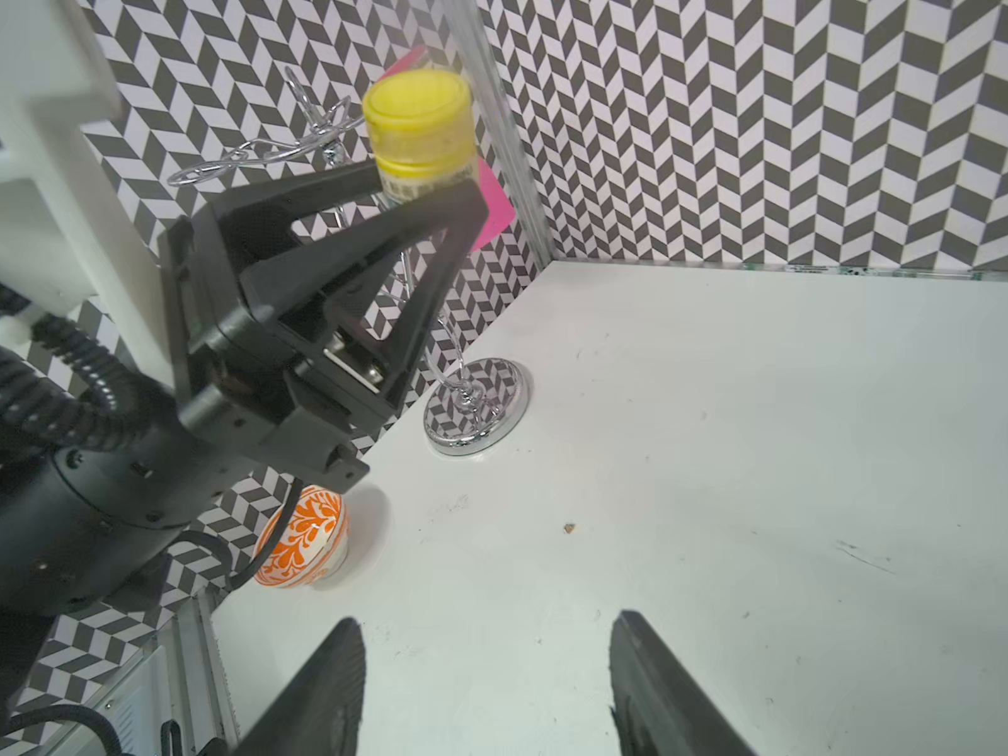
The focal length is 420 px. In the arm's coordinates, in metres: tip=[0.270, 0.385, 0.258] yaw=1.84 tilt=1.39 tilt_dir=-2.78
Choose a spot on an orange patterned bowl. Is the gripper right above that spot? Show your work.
Orange patterned bowl: at (302, 537)
Going straight down, the gripper lands: below the image
Gap right in the image ≈ -0.308 m
Gap up in the image ≈ 0.238 m
Image right, in the arm's axes = (cos(yaw), sin(yaw)) = (cos(1.84), sin(1.84)) = (-0.266, 0.964)
Image up, in the arm's axes = (-sin(yaw), cos(yaw)) = (-0.964, -0.266)
Move = gap right · image right + gap up · image up = -0.308 · (-0.266, 0.964) + 0.238 · (-0.964, -0.266) = (-0.148, -0.360) m
Target = tip + move = (0.270, 0.385) + (-0.148, -0.360) = (0.122, 0.025) m
Distance to move = √((-0.148)² + (-0.360)²) = 0.389 m
Lined up (within 0.02 m)? 0.389 ≥ 0.02, so no
